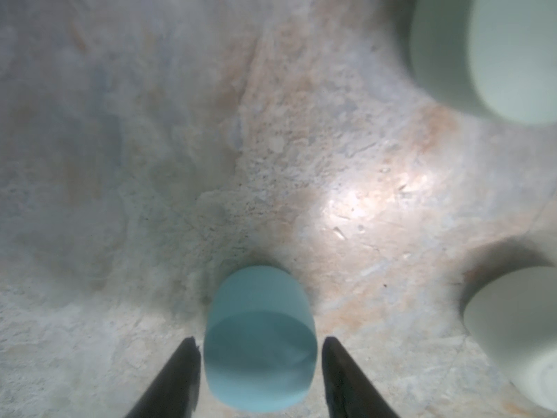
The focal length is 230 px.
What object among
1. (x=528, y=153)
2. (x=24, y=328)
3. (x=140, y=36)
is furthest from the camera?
(x=24, y=328)

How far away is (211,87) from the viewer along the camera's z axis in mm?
65

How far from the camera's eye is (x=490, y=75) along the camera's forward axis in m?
0.045

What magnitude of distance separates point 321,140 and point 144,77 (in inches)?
2.11

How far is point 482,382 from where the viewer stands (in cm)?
14.0

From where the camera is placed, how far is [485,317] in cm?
9.7

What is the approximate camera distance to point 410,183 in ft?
0.269

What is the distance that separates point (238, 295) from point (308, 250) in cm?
3.1

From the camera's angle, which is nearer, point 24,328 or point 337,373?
point 337,373

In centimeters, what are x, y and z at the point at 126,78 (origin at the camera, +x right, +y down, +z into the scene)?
(-4.3, -3.4, 6.3)

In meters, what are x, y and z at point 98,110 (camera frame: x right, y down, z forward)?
(-0.054, -0.027, 0.066)

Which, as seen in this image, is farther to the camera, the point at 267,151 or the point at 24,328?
the point at 24,328

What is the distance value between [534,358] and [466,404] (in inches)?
3.81

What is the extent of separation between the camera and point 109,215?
81 mm

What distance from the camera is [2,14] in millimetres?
54

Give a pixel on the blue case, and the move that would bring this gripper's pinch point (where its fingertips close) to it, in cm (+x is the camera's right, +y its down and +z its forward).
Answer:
(258, 340), offset (0.1, -1.2, -1.9)

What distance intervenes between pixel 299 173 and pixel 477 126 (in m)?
0.053

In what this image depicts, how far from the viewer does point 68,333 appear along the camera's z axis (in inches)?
4.27
